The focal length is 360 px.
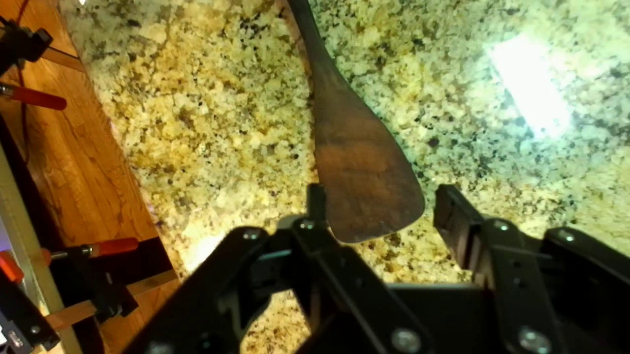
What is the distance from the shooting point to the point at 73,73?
54.77 inches

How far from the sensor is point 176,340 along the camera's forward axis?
0.250ft

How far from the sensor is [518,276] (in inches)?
3.48

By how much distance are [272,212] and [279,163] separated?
4.2cm

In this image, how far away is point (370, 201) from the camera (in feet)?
0.95

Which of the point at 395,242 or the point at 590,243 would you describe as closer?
the point at 590,243

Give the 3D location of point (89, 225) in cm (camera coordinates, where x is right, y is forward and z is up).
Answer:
(-87.6, 138.7, -18.3)

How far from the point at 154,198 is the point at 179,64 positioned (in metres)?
0.12

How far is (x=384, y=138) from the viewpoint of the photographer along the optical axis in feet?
0.94

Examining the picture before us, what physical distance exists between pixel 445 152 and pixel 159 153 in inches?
9.56

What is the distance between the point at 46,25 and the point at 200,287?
1.78 meters

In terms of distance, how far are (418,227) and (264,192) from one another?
130mm

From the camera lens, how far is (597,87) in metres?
0.27

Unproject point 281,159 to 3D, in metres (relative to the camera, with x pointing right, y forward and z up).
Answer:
(-0.030, 0.303, 0.016)

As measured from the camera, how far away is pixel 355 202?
0.961 ft

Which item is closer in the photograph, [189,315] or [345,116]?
[189,315]

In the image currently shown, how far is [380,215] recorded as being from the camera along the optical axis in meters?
0.29

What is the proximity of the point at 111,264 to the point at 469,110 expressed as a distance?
477mm

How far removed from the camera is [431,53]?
0.28m

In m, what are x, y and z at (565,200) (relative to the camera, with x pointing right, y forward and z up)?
(0.187, 0.273, -0.017)

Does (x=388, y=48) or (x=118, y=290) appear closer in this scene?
(x=388, y=48)

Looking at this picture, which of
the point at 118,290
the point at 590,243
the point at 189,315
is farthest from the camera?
the point at 118,290

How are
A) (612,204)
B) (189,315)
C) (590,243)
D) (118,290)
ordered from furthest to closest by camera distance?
(118,290), (612,204), (590,243), (189,315)
